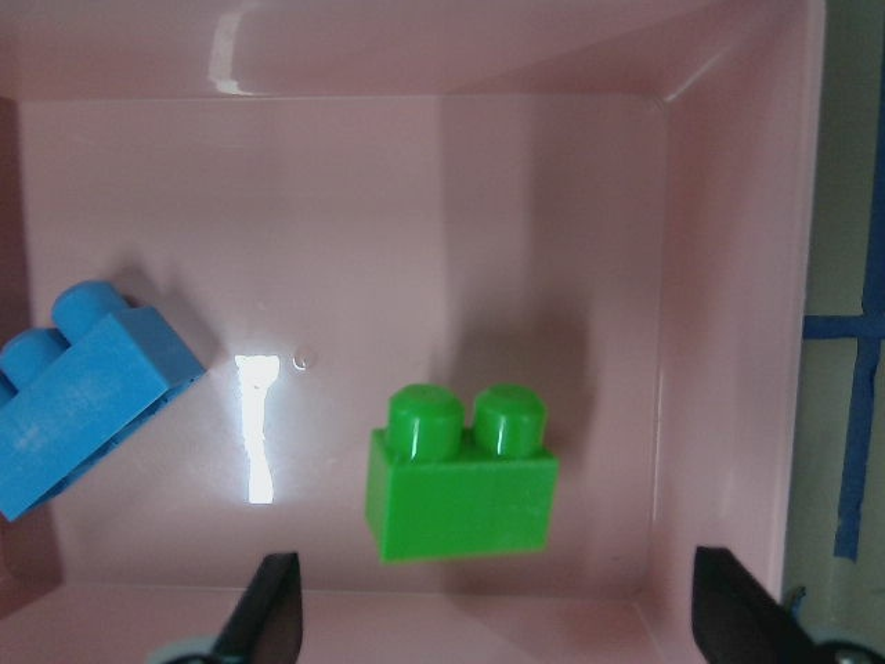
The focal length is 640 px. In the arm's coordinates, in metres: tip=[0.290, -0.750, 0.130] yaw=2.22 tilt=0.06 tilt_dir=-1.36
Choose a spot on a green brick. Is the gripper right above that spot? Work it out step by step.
Green brick: pixel (452, 491)
Going straight down, the gripper lands at: (492, 506)
Gap right in the picture ≈ -0.012 m
Gap up in the picture ≈ 0.005 m
Picture right, in the arm's axes = (cos(yaw), sin(yaw)) = (cos(2.22), sin(2.22)) = (-0.605, 0.797)
Picture up, in the arm's axes = (-sin(yaw), cos(yaw)) = (-0.797, -0.605)
Move = gap right × picture right + gap up × picture up = -0.012 × (-0.605, 0.797) + 0.005 × (-0.797, -0.605) = (0.003, -0.013) m
New position = tip + move = (0.290, -0.750) + (0.003, -0.013) = (0.293, -0.763) m
Distance to move = √(0.003² + (-0.013)²) = 0.013 m
Lined up (within 0.02 m)? 0.013 < 0.02, so yes
